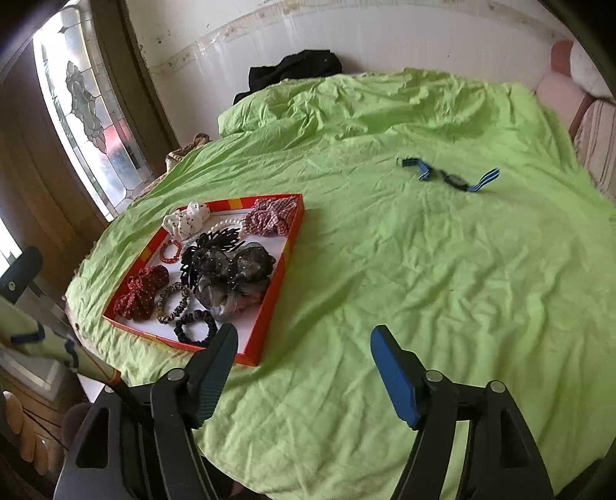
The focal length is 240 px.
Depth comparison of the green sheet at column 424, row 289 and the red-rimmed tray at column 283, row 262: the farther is the red-rimmed tray.
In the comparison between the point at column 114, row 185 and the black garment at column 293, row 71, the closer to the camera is the black garment at column 293, row 71.
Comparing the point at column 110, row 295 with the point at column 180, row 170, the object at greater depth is the point at column 180, row 170.
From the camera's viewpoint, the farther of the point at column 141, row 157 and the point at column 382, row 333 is the point at column 141, row 157.
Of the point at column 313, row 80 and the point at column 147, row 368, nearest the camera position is the point at column 147, row 368.
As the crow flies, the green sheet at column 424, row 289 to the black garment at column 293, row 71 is 78.3 centimetres.
